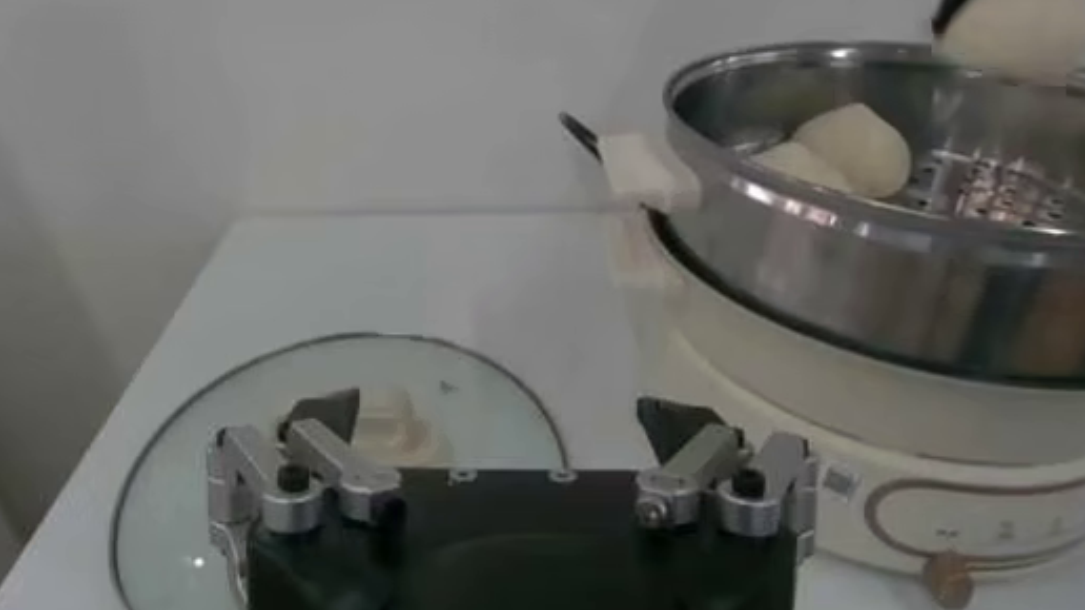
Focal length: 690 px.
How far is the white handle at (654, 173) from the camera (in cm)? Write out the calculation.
Real size ≈ 5.8 cm
Edge pixels: (602, 163), (699, 182)
Size in pixels = √((699 − 602)² + (182 − 163)²) = 99 px
Distance from the camera = focal length × real size / size in pixels = 690 × 5.8 / 99 = 40.4 cm
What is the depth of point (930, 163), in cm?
49.2
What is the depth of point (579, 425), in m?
0.495
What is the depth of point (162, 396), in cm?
51.7
